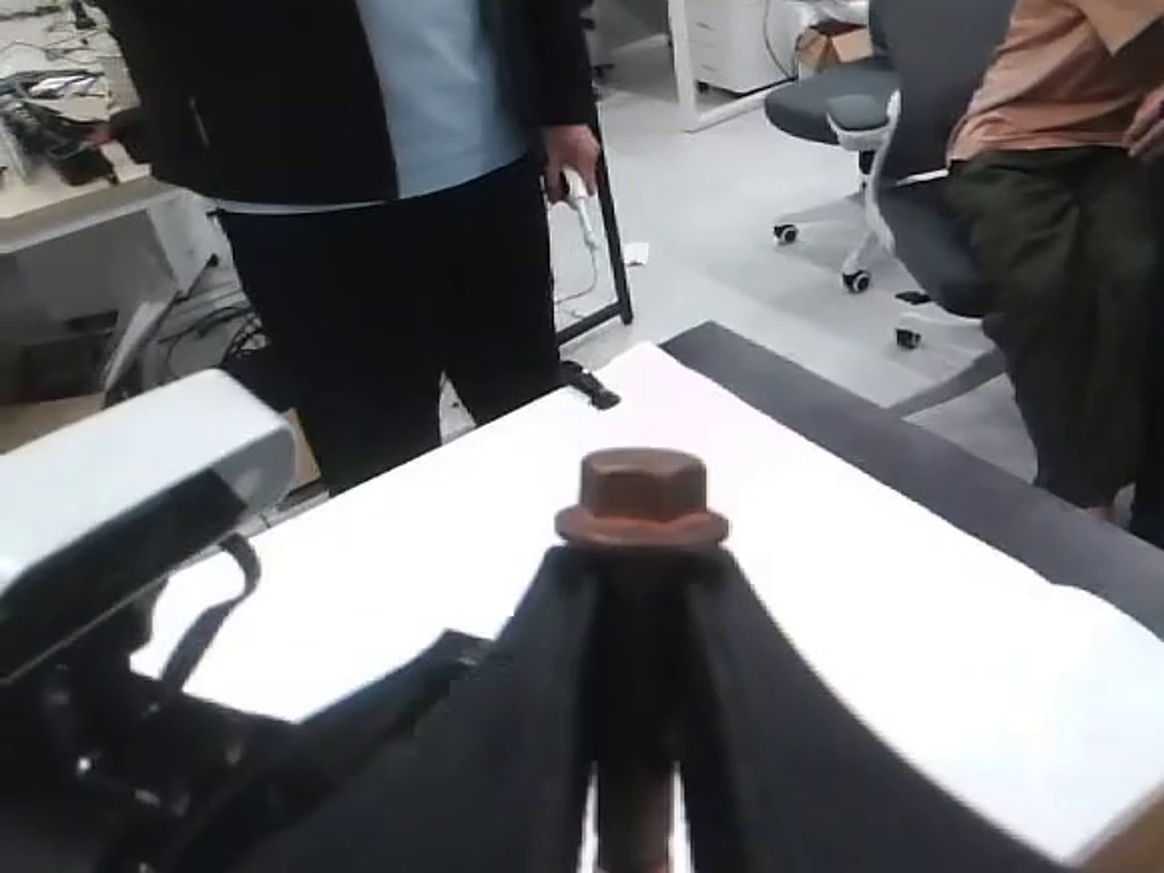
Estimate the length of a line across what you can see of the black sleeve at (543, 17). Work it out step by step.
Physical size: about 6.4 cm
Endpoints: (521, 22), (576, 12)
Size in pixels = sqrt((576 - 521)^2 + (22 - 12)^2) = 56 px
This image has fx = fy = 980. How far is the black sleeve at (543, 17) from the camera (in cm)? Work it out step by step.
Depth = focal length * physical size / size in pixels = 980 * 6.4 / 56 = 112.0 cm
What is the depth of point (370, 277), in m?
1.056
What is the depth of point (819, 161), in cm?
311.9
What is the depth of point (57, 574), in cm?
15.8
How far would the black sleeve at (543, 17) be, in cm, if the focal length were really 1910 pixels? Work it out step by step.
Depth = focal length * physical size / size in pixels = 1910 * 6.4 / 56 = 218.3 cm
